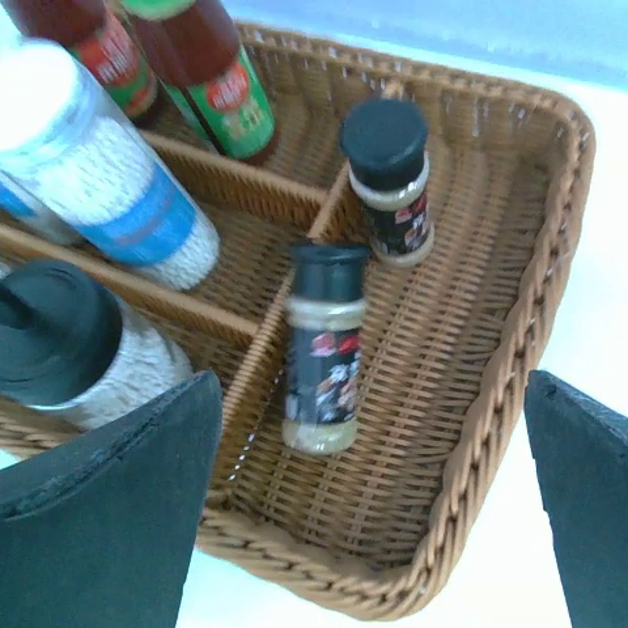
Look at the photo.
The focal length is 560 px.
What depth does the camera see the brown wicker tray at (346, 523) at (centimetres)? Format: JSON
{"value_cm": 29.8}
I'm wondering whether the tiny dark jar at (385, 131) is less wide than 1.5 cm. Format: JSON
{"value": false}
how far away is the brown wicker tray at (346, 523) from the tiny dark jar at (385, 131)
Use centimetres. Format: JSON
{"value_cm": 20.0}
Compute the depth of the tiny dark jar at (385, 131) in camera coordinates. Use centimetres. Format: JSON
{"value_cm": 25.8}
